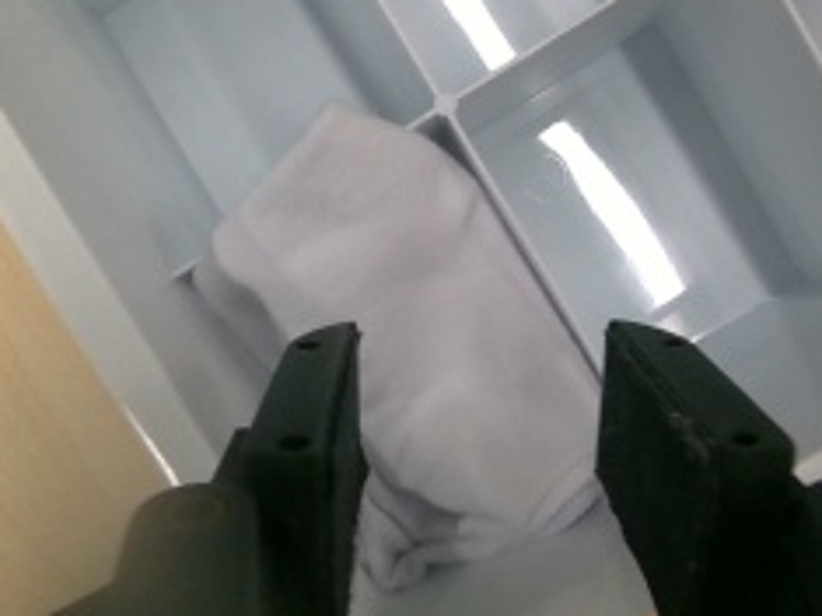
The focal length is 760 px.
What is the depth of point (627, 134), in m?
0.182
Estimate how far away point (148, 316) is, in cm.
11.8
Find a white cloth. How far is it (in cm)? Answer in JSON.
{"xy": [445, 355], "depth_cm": 13.7}
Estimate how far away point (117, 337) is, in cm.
11.3
